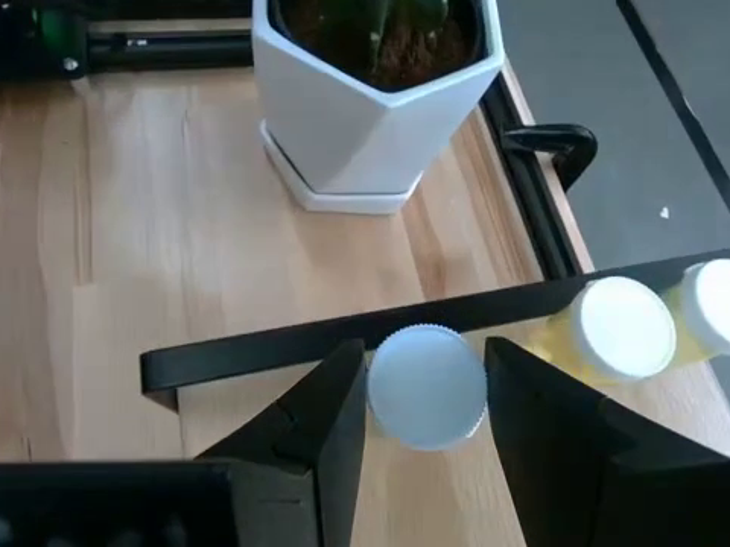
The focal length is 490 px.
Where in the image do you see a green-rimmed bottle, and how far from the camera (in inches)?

I don't see a green-rimmed bottle.

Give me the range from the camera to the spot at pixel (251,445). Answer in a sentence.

Seen from the camera, the spot at pixel (251,445) lies at a depth of 2.4 inches.

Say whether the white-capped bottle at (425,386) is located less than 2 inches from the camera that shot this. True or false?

False

